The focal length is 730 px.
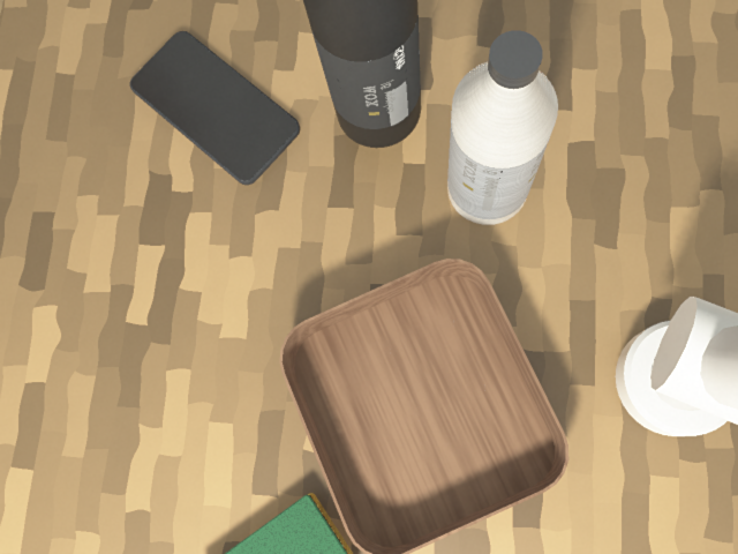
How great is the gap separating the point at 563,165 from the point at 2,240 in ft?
1.638

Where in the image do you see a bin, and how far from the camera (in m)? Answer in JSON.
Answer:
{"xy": [422, 409], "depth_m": 0.590}

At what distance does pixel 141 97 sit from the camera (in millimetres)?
669

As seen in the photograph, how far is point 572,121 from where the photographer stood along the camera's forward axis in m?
0.637

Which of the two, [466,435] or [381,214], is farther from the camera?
[381,214]

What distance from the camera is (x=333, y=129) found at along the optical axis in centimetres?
65.4

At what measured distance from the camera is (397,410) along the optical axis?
1.941ft

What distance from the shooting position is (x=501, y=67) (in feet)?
1.364

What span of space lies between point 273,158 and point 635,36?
1.109 ft

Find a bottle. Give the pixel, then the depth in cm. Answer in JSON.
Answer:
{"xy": [499, 129], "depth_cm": 45.8}

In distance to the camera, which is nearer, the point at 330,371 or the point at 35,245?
the point at 330,371

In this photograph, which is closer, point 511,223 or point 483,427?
point 483,427

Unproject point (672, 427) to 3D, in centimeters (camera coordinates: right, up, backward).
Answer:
(22.4, -11.1, -54.1)

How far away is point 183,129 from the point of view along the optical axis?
2.156 ft

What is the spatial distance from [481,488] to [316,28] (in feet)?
1.189

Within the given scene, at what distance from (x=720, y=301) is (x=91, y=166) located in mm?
554

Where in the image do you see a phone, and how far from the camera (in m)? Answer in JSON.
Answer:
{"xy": [215, 107], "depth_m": 0.659}

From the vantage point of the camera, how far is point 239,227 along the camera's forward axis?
0.641 m

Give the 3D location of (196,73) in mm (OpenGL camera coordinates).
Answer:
(-157, 186, -669)

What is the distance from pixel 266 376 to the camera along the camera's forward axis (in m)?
0.610
